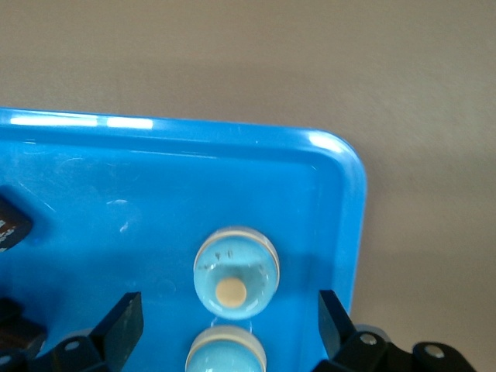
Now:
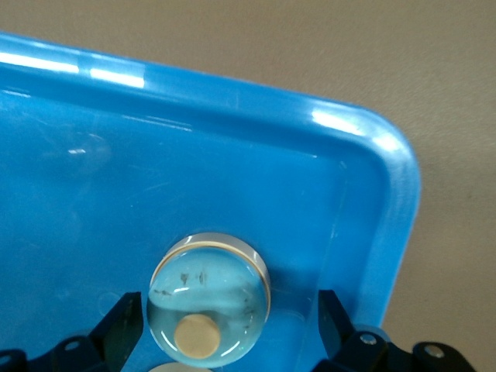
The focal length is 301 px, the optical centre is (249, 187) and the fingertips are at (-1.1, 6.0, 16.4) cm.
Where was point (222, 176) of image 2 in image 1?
[234, 186]
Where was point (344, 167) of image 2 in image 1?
[315, 171]
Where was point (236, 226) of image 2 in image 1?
[249, 220]
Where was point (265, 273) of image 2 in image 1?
[273, 251]
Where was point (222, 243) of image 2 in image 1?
[241, 232]
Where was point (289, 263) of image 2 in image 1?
[290, 243]
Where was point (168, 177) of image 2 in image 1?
[196, 191]
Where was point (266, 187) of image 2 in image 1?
[267, 191]
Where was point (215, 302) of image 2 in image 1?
[240, 269]
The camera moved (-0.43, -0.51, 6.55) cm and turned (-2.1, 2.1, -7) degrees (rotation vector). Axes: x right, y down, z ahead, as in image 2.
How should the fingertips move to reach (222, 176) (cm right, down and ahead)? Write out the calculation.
Same point in image 1: (234, 186)
Lens distortion: small
Without the rotation = (234, 186) rotated by (2.1, -2.1, 7) degrees = (224, 172)
Disparity in y = 172 - 176 = -4 px, too small to triangulate
Depth ≈ 15.4 cm
Right of the camera = (x - centre x) · depth / focal length = (222 - 249) · 15.4 / 301 = -1.4 cm
Down from the camera = (y - centre y) · depth / focal length = (176 - 187) · 15.4 / 301 = -0.6 cm
From the fingertips = (right, down, depth) - fingertips = (-1.4, -0.6, 15.4) - (-1.1, 6.0, 16.4) = (-0.3, -6.6, -1.0) cm
Between the fingers? no
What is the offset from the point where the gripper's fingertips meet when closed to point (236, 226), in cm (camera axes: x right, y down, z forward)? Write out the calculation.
Same point in image 1: (249, 220)
Lens distortion: small
Without the rotation = (249, 220) rotated by (2.1, -2.1, 7) degrees = (235, 208)
Disparity in y = 208 - 226 = -18 px
Pixels from centre = 208 - 187 = 21 px
Depth = (focal length · move down - pixels from centre · move ahead) / disparity = (301 · (-0.51) - 21 · 6.55) / (-18) = (-153.51 - 137.55) / (-18) = -291.06 / (-18) = 16.2 cm
Right of the camera = (x - centre x) · depth / focal length = (236 - 249) · 16.2 / 301 = -0.7 cm
Down from the camera = (y - centre y) · depth / focal length = (226 - 187) · 16.2 / 301 = 2.1 cm
From the fingertips = (right, down, depth) - fingertips = (-0.7, 2.1, 16.2) - (-1.1, 6.0, 16.4) = (0.4, -3.9, -0.2) cm
Between the fingers? no
